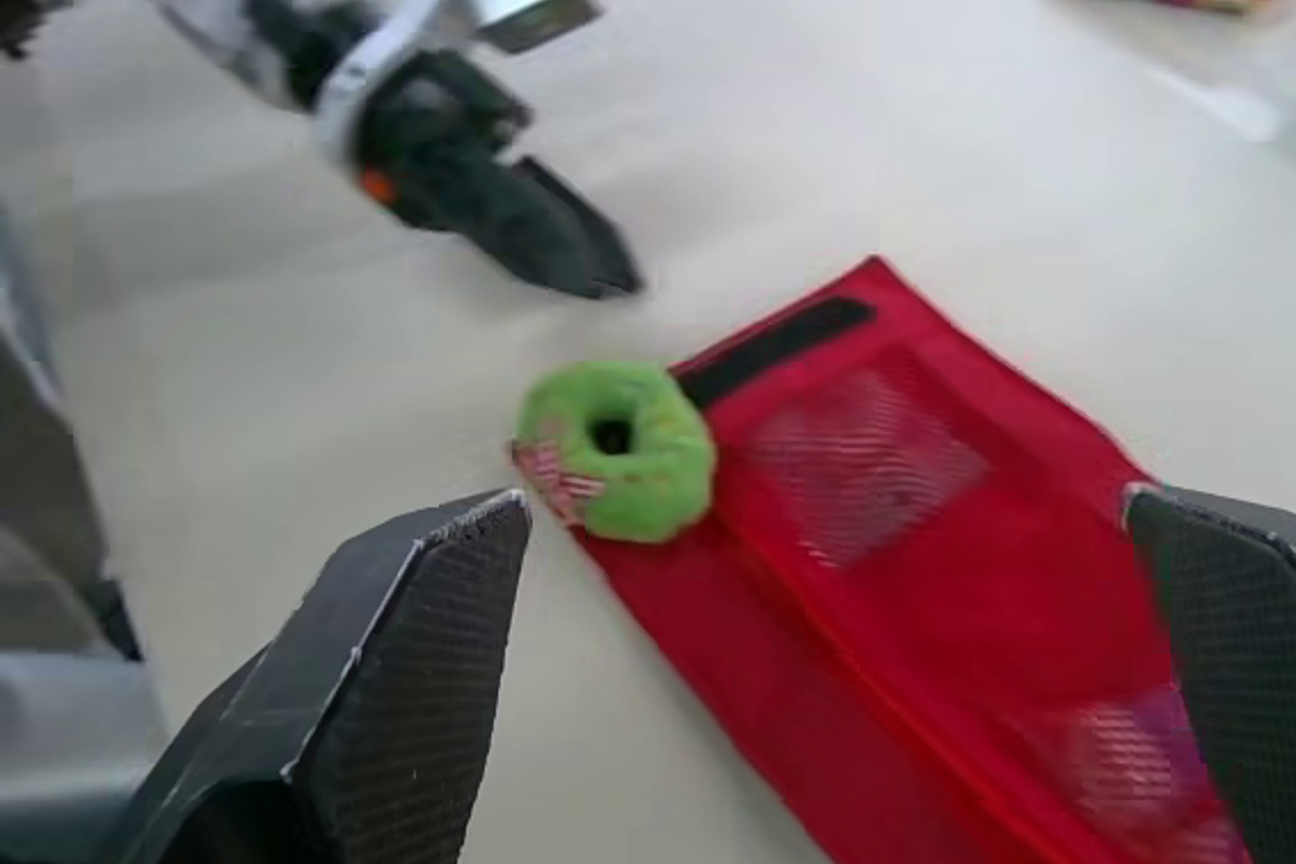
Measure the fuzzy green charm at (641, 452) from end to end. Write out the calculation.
Real size ≈ 6.9 cm
Edges: (518, 438), (713, 461)
Size in the image = sqrt((713 - 518)^2 + (461 - 438)^2) = 196 px
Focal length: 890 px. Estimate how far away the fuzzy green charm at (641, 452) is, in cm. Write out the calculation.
Depth = focal length * real size / size in the image = 890 * 6.9 / 196 = 31.3 cm
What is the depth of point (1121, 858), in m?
0.248
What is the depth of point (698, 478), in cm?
30.7
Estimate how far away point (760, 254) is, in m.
0.390
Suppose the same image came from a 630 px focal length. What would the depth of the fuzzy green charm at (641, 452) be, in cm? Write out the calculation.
Depth = focal length * real size / size in the image = 630 * 6.9 / 196 = 22.2 cm
